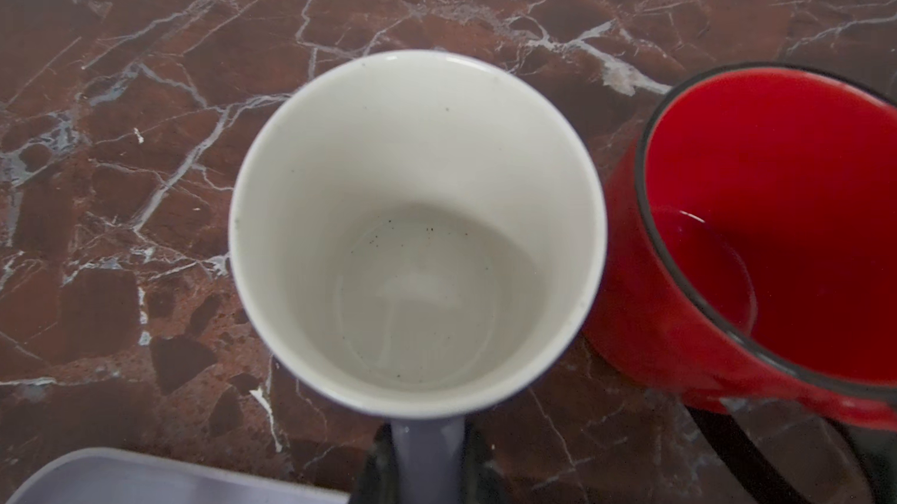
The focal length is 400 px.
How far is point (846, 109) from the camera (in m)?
0.118
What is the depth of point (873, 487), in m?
0.087
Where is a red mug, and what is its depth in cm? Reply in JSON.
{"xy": [804, 274], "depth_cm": 14.4}
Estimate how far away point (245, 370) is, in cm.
17.6
